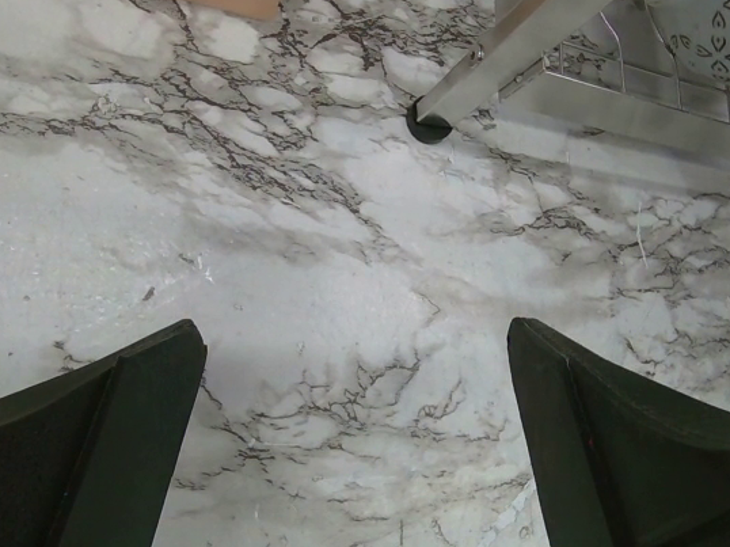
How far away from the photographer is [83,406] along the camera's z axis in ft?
0.296

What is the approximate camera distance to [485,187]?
0.270 metres

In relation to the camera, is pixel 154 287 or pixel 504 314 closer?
pixel 154 287

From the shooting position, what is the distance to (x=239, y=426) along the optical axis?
21.7cm

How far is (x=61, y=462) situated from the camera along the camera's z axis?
8.4cm

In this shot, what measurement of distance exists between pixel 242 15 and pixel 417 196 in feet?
0.373

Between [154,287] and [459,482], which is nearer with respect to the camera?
[154,287]

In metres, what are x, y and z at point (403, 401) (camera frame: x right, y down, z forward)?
(0.018, 0.058, 0.242)

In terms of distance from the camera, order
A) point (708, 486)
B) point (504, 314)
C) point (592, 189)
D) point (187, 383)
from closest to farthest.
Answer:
point (708, 486) → point (187, 383) → point (504, 314) → point (592, 189)

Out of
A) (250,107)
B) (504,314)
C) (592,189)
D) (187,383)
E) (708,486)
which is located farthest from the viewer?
(592,189)

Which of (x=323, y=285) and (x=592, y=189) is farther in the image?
(x=592, y=189)

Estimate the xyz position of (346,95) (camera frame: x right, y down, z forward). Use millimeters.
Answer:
(-9, -84, 250)

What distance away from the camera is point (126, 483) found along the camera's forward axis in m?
0.106

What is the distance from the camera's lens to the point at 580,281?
0.934ft

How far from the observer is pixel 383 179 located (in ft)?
0.825

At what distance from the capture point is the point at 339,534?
22.6 centimetres

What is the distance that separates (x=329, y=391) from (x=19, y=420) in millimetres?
158

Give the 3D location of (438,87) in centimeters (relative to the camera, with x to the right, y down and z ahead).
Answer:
(3.3, -8.2, 23.2)

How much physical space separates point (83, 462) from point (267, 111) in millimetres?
179

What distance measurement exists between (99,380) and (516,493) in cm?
21.8

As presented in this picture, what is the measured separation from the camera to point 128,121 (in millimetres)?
216

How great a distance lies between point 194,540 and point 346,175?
16.3cm

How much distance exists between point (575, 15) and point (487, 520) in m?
0.216
